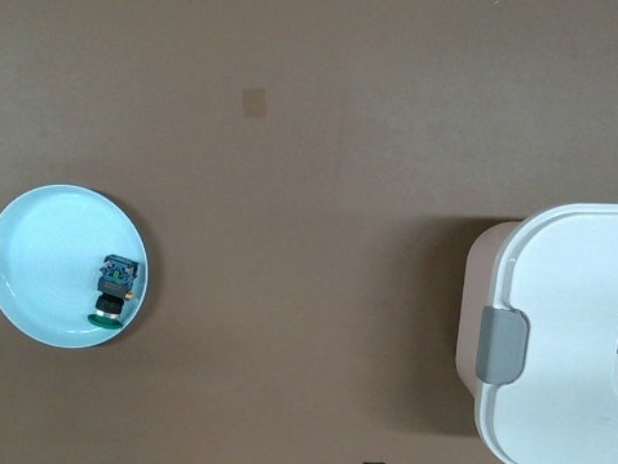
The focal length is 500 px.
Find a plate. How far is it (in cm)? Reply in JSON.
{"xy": [53, 237], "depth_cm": 57.0}
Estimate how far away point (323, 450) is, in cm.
60.3
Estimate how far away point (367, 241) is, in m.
0.56
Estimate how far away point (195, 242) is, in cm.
56.5
